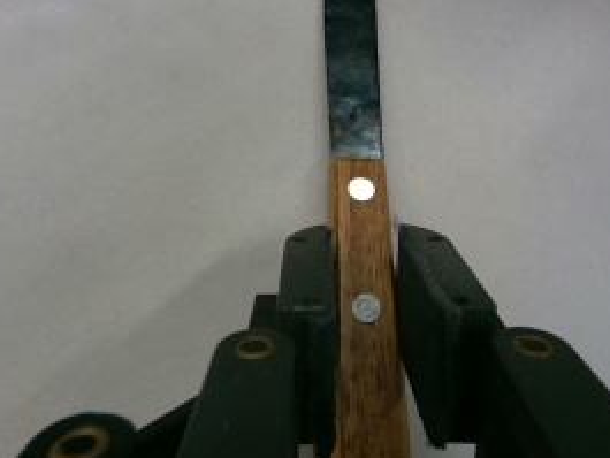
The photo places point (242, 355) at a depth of 66 mm.
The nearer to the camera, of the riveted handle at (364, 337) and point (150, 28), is the riveted handle at (364, 337).
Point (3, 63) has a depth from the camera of 127 mm.
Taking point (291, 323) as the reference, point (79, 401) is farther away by 31 mm.
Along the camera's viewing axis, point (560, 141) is 139 mm out.
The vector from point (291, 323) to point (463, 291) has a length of 26 mm.
